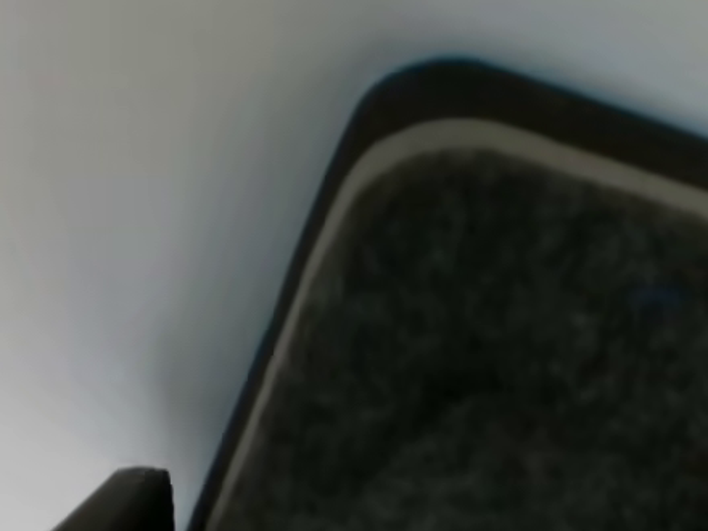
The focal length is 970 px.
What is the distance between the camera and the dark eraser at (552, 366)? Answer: About 9.1 cm
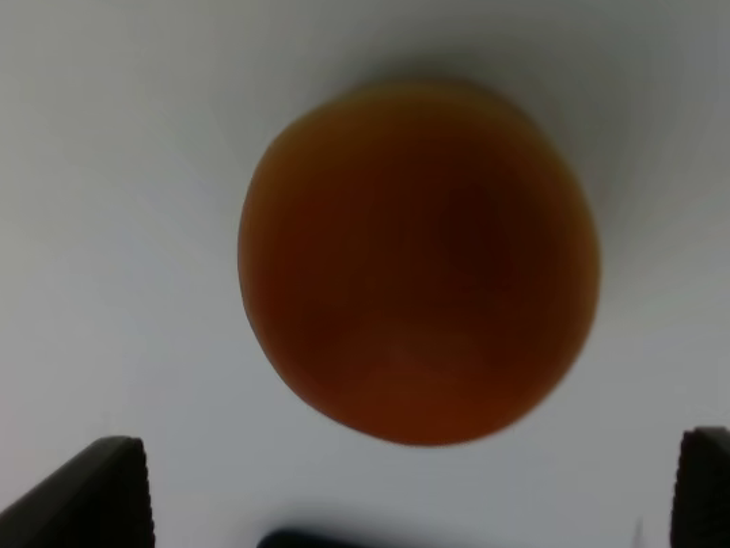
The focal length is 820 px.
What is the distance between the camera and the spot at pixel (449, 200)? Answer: About 12.4 cm
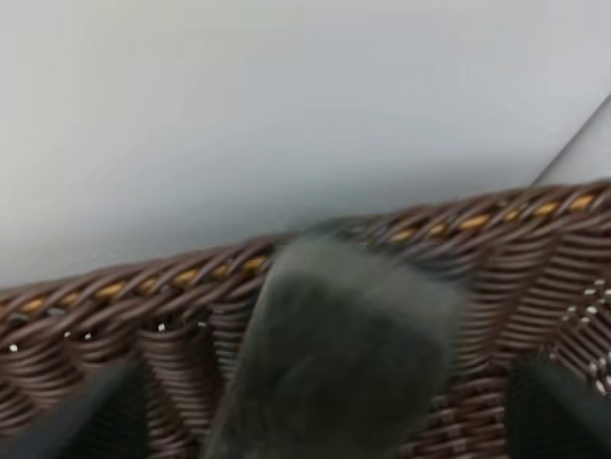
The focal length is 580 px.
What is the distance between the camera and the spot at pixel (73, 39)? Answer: About 23.5 cm
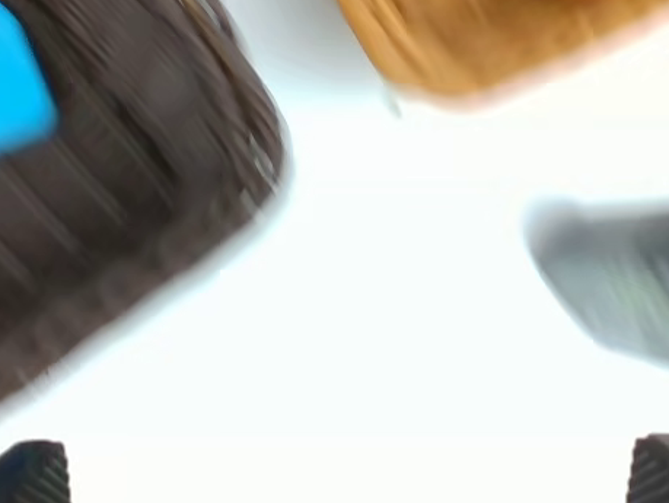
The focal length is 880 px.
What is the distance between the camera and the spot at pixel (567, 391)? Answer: About 35.9 cm
